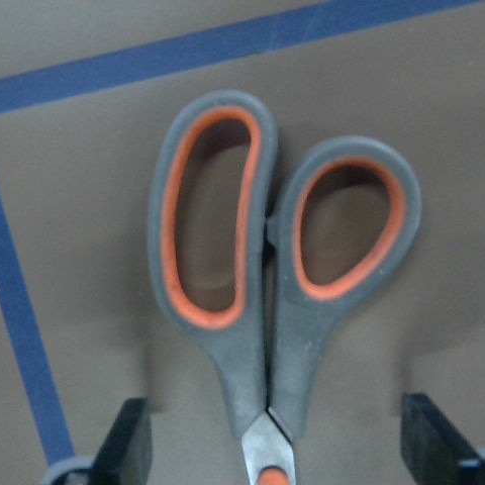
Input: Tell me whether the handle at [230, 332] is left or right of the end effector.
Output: Left!
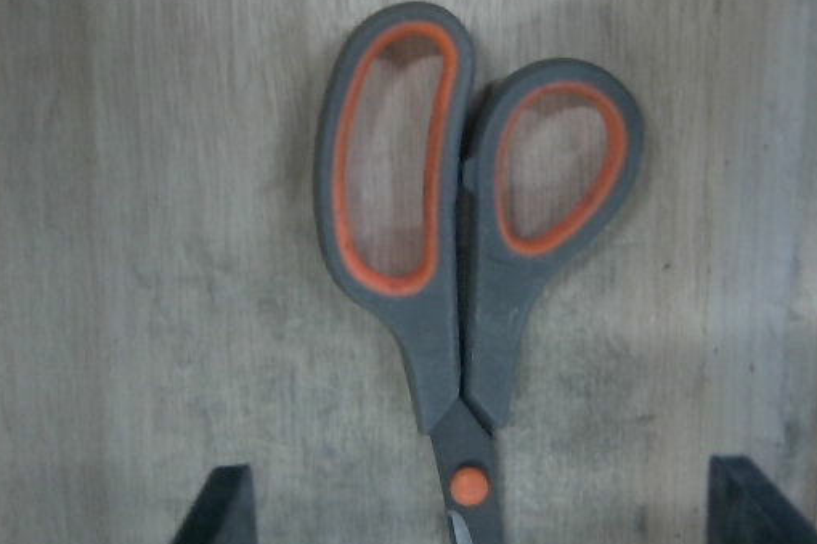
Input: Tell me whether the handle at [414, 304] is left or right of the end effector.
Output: Left!
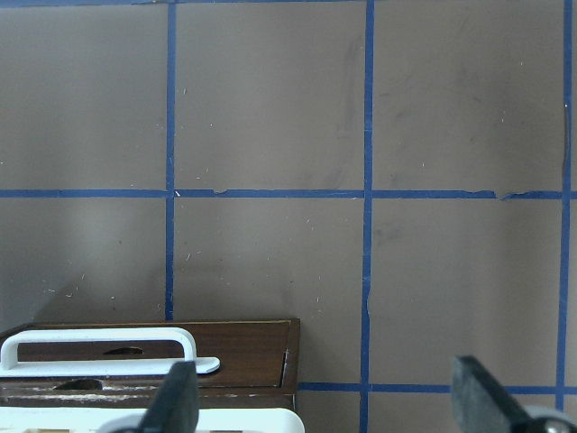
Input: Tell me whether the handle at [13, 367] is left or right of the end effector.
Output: Left!
